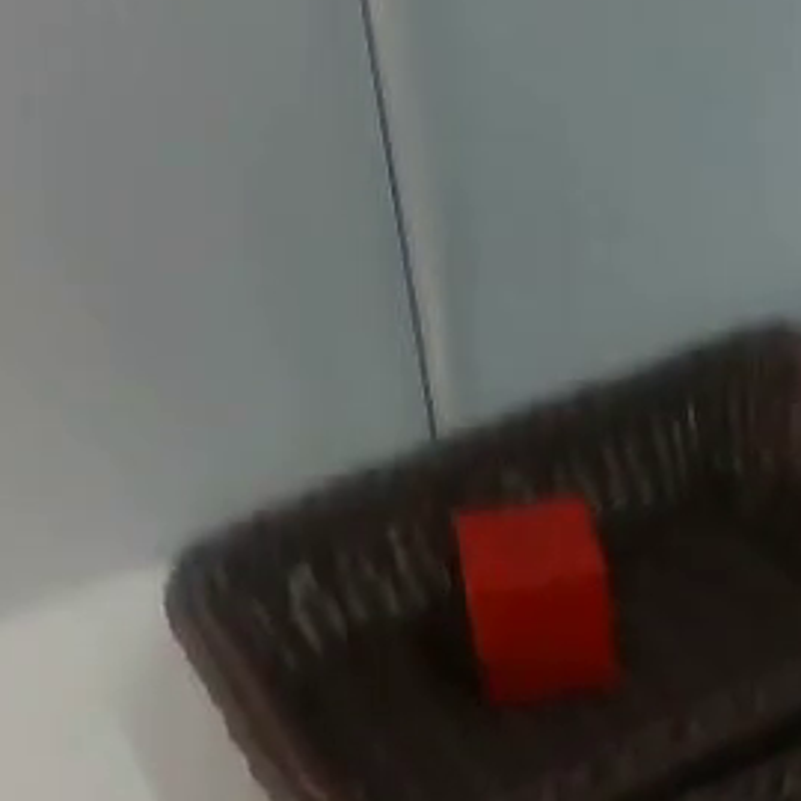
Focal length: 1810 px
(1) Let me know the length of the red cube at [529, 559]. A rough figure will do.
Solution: 7 centimeters.
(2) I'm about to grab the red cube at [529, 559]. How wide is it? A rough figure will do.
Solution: 5 centimeters.
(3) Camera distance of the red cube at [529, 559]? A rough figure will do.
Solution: 64 centimeters.
